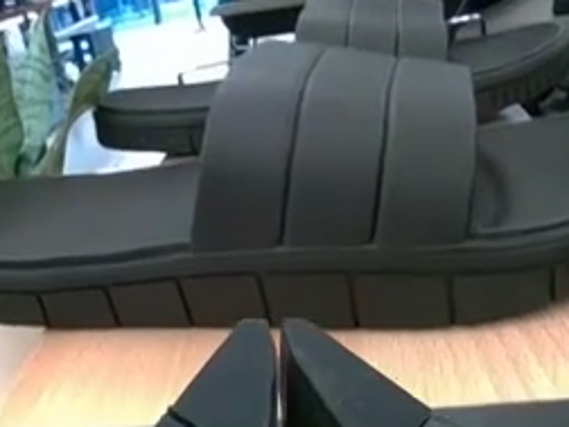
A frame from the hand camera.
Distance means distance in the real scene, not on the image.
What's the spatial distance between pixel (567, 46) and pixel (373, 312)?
Roughly 23.1 centimeters.
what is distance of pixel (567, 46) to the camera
Roughly 37.5 centimeters.
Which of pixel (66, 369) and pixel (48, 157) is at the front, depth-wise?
Pixel (66, 369).
